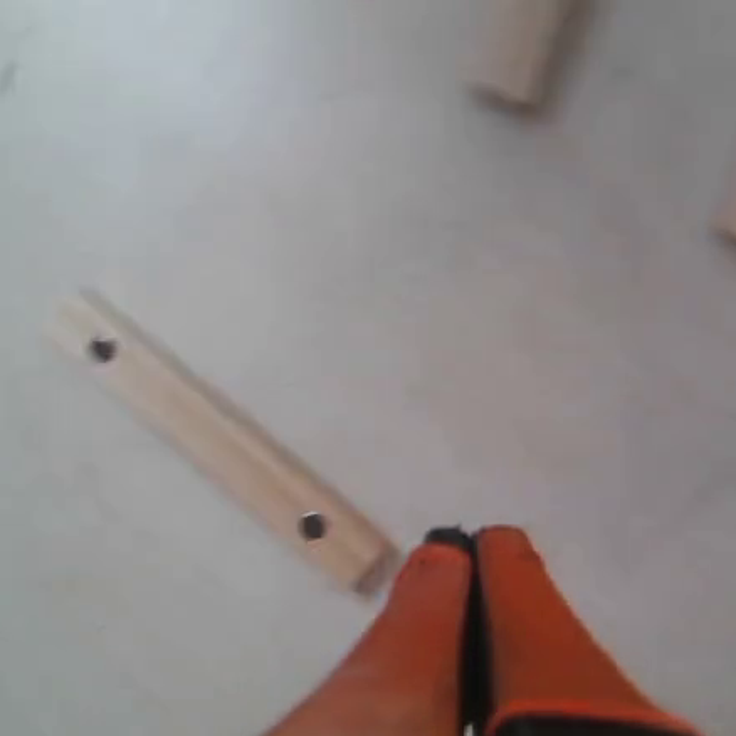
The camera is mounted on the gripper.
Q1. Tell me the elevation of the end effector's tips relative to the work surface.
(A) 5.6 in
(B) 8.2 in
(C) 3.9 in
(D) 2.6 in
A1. C

